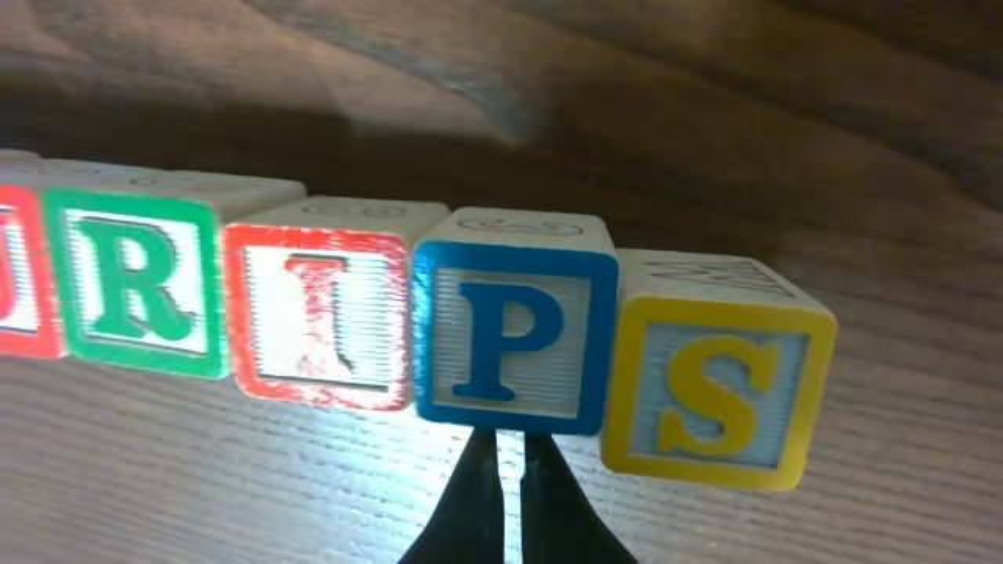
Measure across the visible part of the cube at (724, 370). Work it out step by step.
Physical span ≈ 3.0 cm
Opposite edges: (614, 361), (823, 379)
Apparent span = sqrt((823 - 614)^2 + (379 - 361)^2) = 210 px
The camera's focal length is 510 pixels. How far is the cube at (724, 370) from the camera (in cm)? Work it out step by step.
Distance from the camera = focal length * physical span / apparent span = 510 * 3.0 / 210 = 7.3 cm
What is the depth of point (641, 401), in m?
0.076
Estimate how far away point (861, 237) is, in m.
0.094
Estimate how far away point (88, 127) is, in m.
0.106
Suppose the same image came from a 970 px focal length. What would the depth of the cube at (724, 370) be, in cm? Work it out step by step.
Distance from the camera = focal length * physical span / apparent span = 970 * 3.0 / 210 = 13.9 cm
